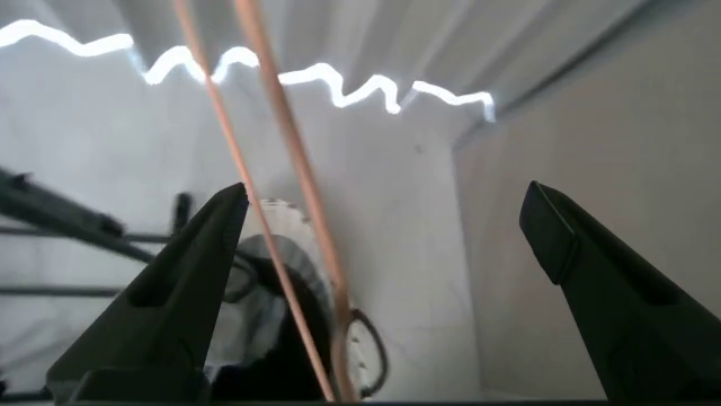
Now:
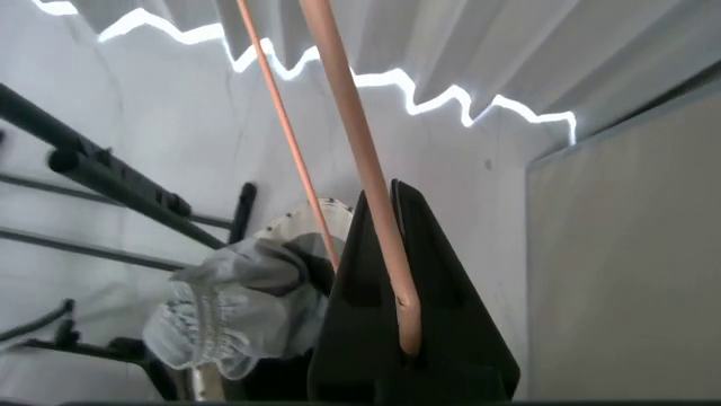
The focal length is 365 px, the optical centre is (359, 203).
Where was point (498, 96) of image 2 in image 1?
[419, 82]
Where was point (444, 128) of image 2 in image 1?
[372, 117]
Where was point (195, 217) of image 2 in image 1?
[131, 236]
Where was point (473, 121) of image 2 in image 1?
[400, 108]
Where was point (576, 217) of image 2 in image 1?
[500, 187]
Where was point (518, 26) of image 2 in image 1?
[429, 16]
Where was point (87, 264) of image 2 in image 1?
[4, 306]
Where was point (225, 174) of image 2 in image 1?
[155, 187]
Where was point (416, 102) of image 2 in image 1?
[344, 94]
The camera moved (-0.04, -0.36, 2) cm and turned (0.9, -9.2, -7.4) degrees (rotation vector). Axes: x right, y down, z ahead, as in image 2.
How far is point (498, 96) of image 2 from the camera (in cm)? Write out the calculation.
In image 1: (419, 82)
Lens distortion: small
With the camera's turn undone = (419, 82) rotated by (-0.9, 9.2, 7.4) degrees = (496, 96)
Disparity in x = 496 - 498 = -2 px, too small to triangulate
Depth by eye ≈ 114.2 cm
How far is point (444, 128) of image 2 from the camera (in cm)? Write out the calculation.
In image 1: (372, 117)
Lens distortion: small
With the camera's turn undone = (372, 117) rotated by (-0.9, 9.2, 7.4) degrees = (442, 128)
Disparity in x = 442 - 444 = -2 px, too small to triangulate
Depth by eye ≈ 119.7 cm
